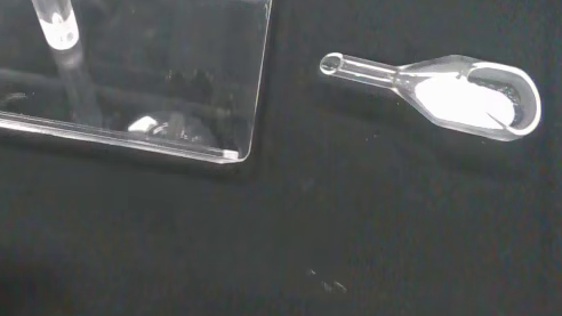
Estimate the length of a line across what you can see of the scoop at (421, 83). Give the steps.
True size ≈ 10.7 cm
Opposite edges: (321, 59), (542, 112)
Size in the image = √((542 - 321)² + (112 - 59)²) = 227 px
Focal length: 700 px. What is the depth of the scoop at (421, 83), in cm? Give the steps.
Distance = focal length × true size / size in the image = 700 × 10.7 / 227 = 33.0 cm
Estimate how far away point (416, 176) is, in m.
0.34
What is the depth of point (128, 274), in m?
0.32
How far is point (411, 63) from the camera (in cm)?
35.5
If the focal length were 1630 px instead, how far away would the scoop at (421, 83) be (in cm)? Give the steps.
Distance = focal length × true size / size in the image = 1630 × 10.7 / 227 = 76.8 cm
